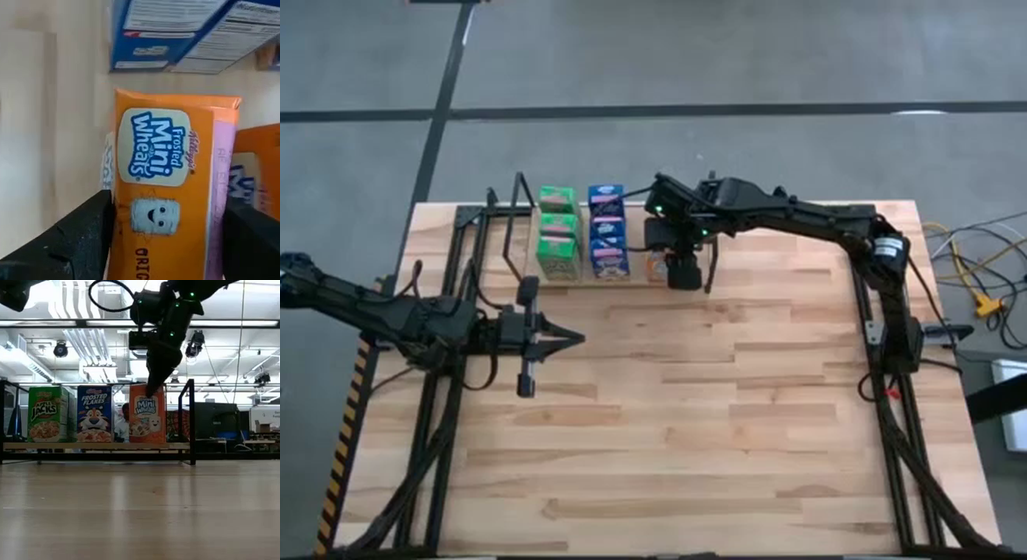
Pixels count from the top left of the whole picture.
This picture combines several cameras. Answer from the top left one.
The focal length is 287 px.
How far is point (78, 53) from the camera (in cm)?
24.5
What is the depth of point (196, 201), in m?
0.084
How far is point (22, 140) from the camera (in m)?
0.235
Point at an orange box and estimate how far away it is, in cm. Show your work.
Location: (162, 218)
Edge pixels: (115, 201), (222, 210)
Span in the image = √((222 - 115)² + (210 - 201)²) = 107 px
True span ≈ 3.2 cm
Depth = focal length × true span / span in the image = 287 × 3.2 / 107 = 8.6 cm
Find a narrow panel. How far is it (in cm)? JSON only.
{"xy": [218, 184], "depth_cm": 8.5}
